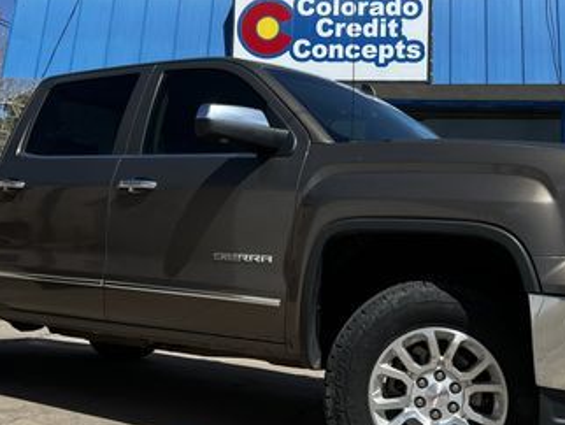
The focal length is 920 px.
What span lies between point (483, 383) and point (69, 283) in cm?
259

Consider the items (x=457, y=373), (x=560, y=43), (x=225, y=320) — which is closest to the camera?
(x=457, y=373)

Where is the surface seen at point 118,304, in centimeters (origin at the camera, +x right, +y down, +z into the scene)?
(-91, 51, 520)

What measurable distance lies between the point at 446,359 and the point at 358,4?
12.0 m

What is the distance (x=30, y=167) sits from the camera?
5.83 meters

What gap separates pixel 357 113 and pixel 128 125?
1358 millimetres

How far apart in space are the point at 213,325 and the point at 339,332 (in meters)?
0.73

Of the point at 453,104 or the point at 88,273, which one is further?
the point at 453,104

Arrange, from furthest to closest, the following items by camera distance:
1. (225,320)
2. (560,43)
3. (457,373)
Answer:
(560,43), (225,320), (457,373)

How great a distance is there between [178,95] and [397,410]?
2306mm

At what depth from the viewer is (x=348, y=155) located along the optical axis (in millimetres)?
4391

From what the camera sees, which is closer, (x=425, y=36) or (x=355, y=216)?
(x=355, y=216)

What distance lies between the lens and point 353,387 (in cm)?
409

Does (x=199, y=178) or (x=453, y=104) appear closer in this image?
(x=199, y=178)

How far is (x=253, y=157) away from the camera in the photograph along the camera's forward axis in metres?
4.72

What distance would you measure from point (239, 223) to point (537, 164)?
5.08ft

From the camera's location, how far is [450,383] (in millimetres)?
3972

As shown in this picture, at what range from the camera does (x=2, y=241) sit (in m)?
5.88

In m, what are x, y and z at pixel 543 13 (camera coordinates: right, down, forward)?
(4.18, -3.19, 14.54)

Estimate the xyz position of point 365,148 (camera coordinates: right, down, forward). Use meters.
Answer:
(0.40, -0.31, 4.36)

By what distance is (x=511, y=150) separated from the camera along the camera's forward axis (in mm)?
3962

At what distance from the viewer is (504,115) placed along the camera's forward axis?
16642mm

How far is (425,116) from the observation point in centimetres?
1705
